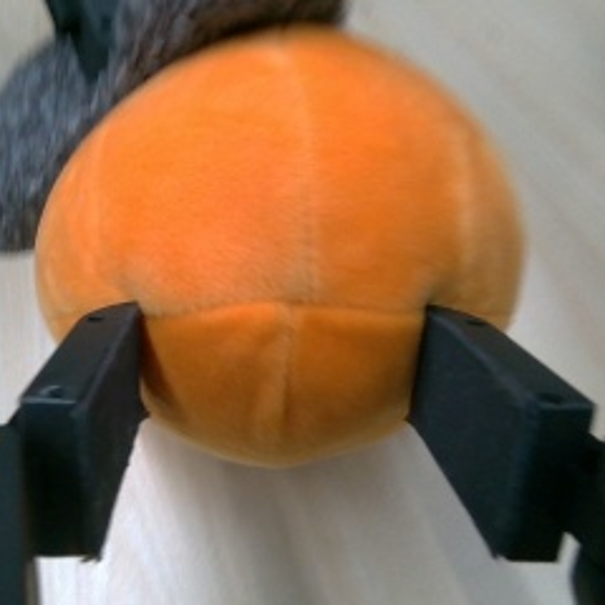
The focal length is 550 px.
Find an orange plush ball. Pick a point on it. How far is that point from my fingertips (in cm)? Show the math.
Where the fingertips would meet: pixel (267, 334), depth ~ 11.2 cm
Orange plush ball: pixel (281, 205), depth ~ 9.3 cm
Ahead = object depth - fingertip depth = 9.3 - 11.2 = -1.9 cm
Right of the fingertips ~ 0.1 cm
Down from the fingertips ~ -2.3 cm
Straight-line distance = sqrt(ahead**2 + right**2 + down**2) = sqrt((-1.9)**2 + 0.1**2 + (-2.3)**2) = 3.0 cm
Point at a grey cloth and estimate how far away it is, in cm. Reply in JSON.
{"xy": [51, 107], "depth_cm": 15.6}
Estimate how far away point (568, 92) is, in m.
0.297
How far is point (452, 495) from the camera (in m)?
0.181
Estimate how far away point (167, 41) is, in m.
0.128
